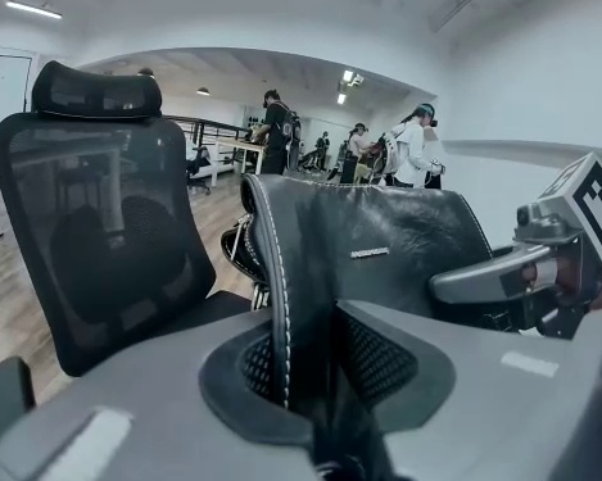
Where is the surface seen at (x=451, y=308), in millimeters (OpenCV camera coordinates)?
(116, 58, 126)

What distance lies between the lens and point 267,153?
2294mm

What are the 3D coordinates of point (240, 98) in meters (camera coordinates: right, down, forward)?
(-1.678, -3.680, 4.209)

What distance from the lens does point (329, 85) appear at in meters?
3.89

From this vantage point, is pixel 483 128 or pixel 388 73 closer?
pixel 483 128

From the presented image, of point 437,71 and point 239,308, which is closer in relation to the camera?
point 239,308

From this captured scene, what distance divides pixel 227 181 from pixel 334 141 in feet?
9.54

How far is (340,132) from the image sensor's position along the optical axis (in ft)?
14.17

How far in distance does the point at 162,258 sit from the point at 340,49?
2.96 m

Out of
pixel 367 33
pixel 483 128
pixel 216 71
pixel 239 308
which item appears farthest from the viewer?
pixel 216 71

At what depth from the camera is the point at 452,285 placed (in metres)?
0.12

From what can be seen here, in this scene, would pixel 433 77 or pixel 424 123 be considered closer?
pixel 424 123

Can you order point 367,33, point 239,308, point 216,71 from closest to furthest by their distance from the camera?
1. point 239,308
2. point 367,33
3. point 216,71

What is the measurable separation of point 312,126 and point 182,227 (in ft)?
15.82

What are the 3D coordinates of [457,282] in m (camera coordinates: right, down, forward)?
(0.113, 0.035, 0.117)

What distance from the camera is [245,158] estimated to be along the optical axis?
3282 mm

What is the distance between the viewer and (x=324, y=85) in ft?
12.84

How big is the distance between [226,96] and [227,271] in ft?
16.91

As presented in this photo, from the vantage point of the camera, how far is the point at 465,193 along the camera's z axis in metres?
1.68

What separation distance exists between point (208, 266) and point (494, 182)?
7.536ft

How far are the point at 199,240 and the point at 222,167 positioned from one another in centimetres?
329.6

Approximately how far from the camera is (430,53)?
158.1 centimetres

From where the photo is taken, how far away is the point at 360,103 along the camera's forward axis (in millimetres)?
3930
